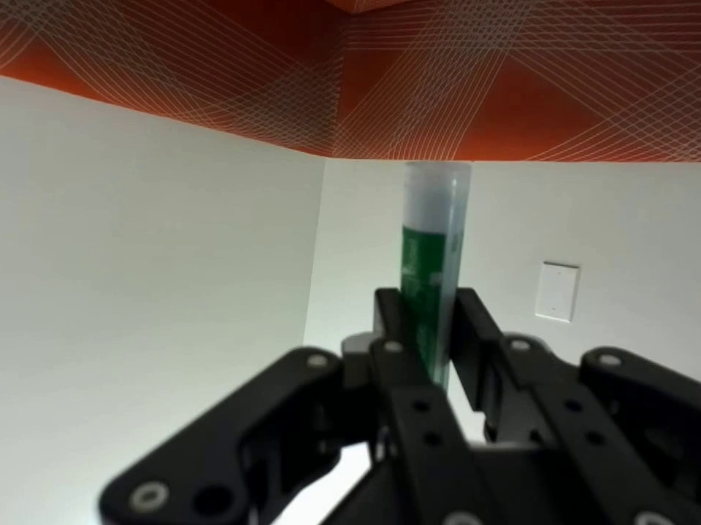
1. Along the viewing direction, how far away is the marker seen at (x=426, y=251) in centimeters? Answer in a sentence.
The depth is 14.9 centimeters.
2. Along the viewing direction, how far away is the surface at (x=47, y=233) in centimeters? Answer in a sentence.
The depth is 103.5 centimeters.
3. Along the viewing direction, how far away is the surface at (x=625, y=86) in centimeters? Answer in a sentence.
The depth is 93.2 centimeters.
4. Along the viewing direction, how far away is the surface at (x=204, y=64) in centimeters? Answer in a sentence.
The depth is 105.0 centimeters.
